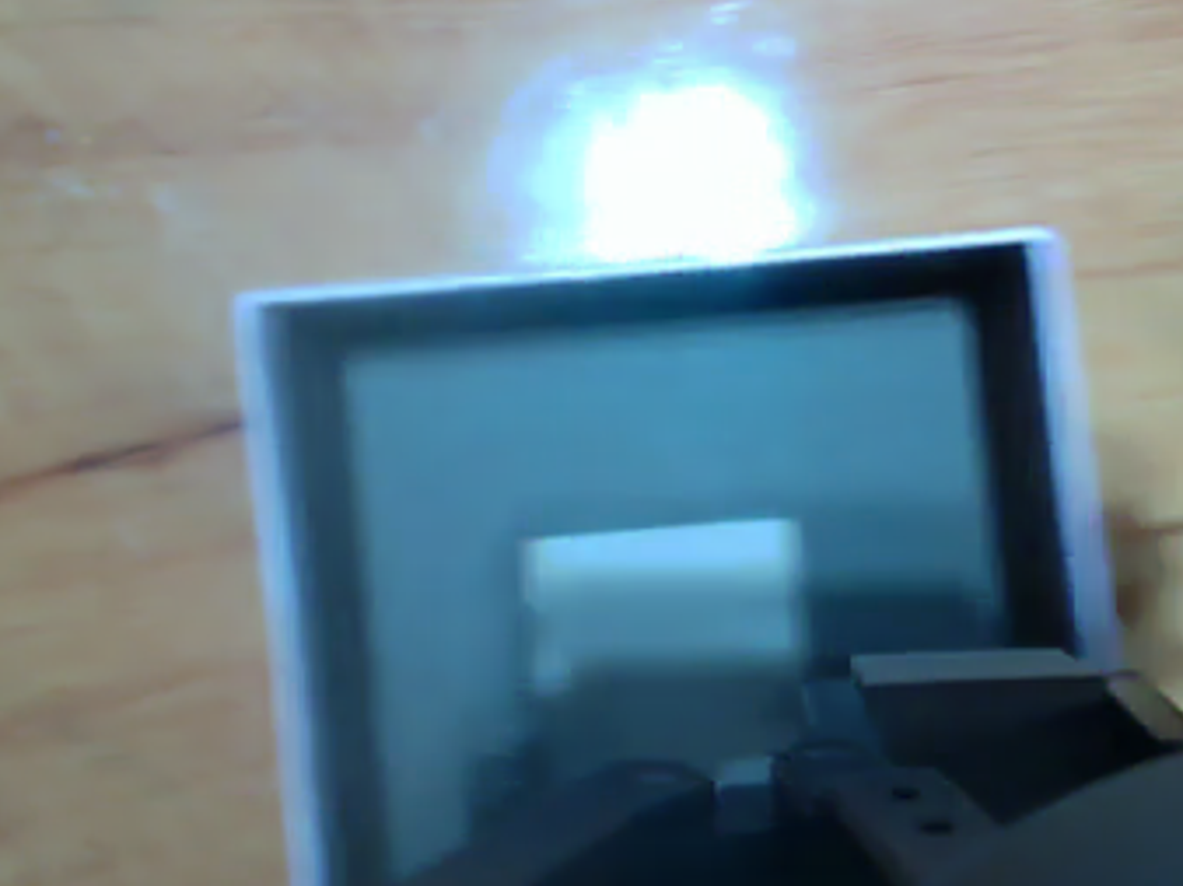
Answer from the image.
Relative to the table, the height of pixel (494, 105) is 0.0 cm.
